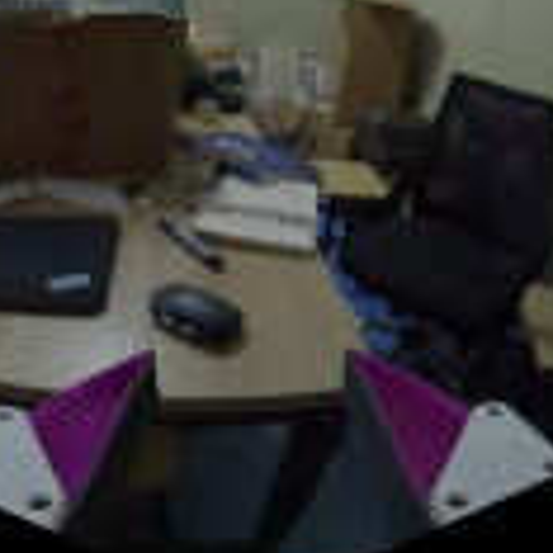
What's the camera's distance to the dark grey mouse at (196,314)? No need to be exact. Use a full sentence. The dark grey mouse at (196,314) lies at roughly 0.4 m from the camera.
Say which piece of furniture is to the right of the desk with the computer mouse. A black office chair is to the right of the desk.
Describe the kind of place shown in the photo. It looks like a cluttered office or workroom with a desk, a chair and boxes.
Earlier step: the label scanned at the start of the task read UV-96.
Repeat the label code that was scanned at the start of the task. The scanned label code was UV-96.
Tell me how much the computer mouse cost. I can't tell the mouse's price from the photo.
